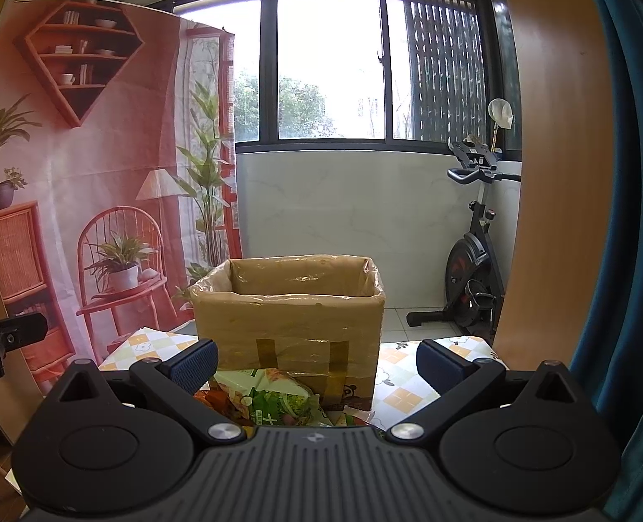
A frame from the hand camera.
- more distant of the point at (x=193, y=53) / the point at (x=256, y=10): the point at (x=256, y=10)
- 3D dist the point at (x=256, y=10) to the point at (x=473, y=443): 2.47 m
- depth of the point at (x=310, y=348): 0.47 m
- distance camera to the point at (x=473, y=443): 0.05 m
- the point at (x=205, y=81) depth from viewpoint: 1.32 m
